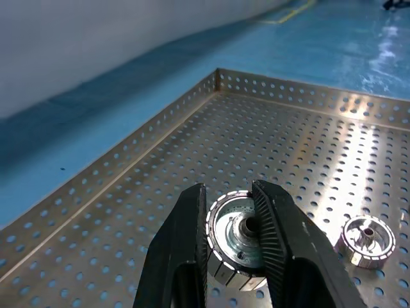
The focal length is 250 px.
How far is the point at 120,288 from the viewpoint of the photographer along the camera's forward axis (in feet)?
0.691

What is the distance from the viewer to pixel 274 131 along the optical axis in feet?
1.187

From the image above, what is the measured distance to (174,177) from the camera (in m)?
0.305

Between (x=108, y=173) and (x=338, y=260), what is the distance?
28.4cm

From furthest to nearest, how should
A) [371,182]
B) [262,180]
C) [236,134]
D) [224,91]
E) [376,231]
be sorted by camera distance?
[224,91], [236,134], [371,182], [376,231], [262,180]

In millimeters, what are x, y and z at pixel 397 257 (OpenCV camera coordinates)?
(164, 87, 212)

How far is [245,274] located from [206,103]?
0.371m

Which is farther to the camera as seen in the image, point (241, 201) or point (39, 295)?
point (39, 295)

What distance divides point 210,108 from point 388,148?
0.256 meters

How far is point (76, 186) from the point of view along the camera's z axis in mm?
273

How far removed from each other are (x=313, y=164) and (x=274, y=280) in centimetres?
26.3

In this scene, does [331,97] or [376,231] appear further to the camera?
[331,97]

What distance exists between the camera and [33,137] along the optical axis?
16.62 inches

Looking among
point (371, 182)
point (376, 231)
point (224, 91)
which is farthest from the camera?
point (224, 91)

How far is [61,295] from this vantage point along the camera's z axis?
21.1 centimetres

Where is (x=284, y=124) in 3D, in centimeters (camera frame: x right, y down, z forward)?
(11.8, -4.6, 37.1)

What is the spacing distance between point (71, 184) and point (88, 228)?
52 millimetres

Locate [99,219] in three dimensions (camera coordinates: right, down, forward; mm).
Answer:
(-113, 68, 268)

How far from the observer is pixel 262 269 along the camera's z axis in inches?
3.15

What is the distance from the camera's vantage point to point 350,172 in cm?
28.9

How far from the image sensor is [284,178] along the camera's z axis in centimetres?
28.9

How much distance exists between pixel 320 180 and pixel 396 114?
6.56 inches

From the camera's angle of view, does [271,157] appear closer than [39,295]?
No
